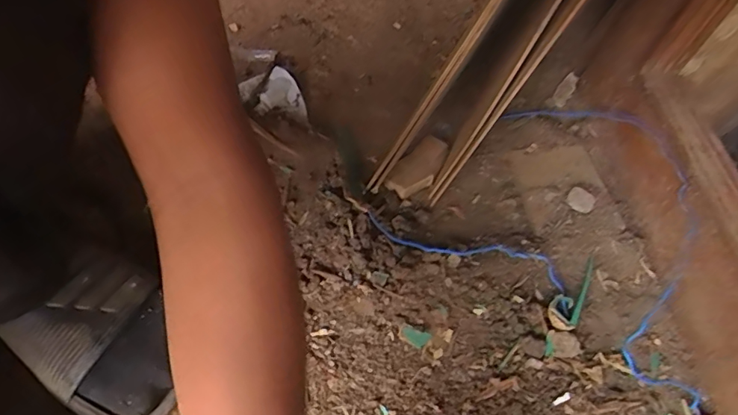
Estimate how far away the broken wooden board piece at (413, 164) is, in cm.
52.9
